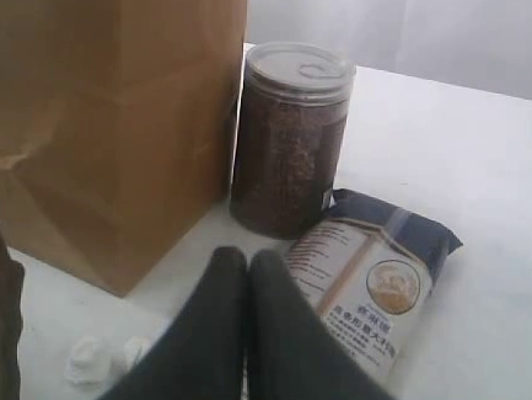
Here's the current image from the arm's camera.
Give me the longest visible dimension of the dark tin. about 5.5 inches
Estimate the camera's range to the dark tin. about 15.5 inches
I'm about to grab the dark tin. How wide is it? about 2.8 inches
